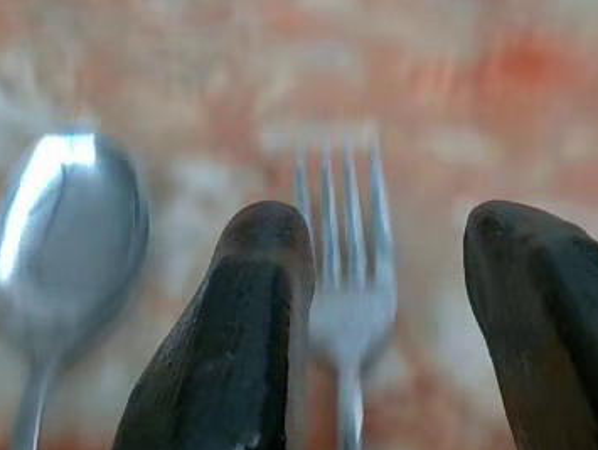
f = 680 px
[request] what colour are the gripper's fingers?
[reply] they're black, or a very dark brownish black.
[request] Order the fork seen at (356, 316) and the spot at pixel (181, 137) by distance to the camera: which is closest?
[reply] fork seen at (356, 316)
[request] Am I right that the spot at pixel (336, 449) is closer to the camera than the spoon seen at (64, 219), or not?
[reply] Yes
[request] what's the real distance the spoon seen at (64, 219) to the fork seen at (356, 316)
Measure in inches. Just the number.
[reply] 2.7
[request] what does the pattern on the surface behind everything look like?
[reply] it has a blotchy, mottled pattern with soft, irregular patches.
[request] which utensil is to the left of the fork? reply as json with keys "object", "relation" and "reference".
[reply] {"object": "spoon", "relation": "left of", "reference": "fork"}
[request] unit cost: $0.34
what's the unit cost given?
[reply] $0.34
